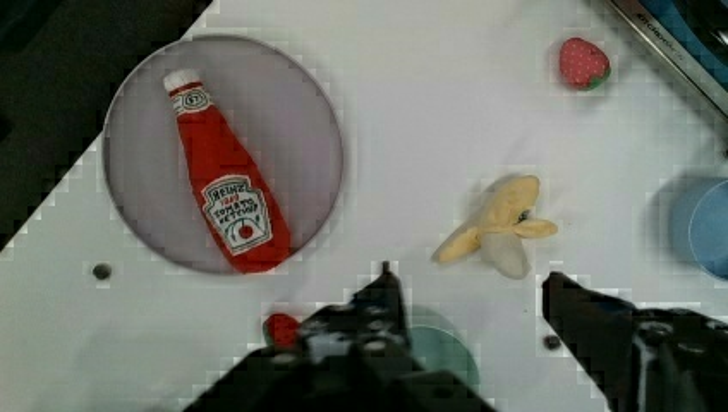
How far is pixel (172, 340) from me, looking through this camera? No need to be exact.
approx. 22 inches

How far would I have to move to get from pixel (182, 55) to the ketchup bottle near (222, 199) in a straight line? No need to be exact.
approx. 7 inches

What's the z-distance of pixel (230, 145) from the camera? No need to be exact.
approx. 21 inches

